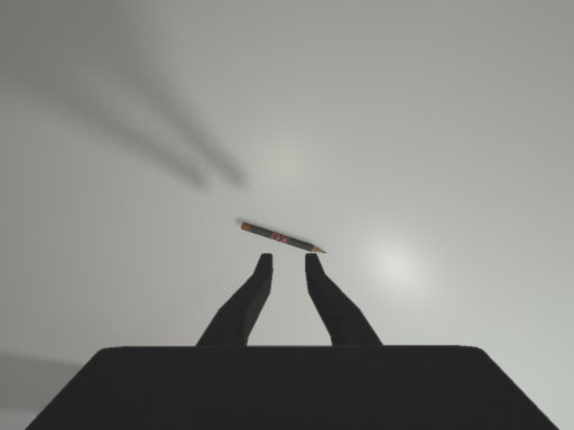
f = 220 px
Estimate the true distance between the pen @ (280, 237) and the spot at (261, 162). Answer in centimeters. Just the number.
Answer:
7.1
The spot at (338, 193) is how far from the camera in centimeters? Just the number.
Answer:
20.3
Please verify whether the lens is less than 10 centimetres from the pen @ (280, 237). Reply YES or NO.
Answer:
NO
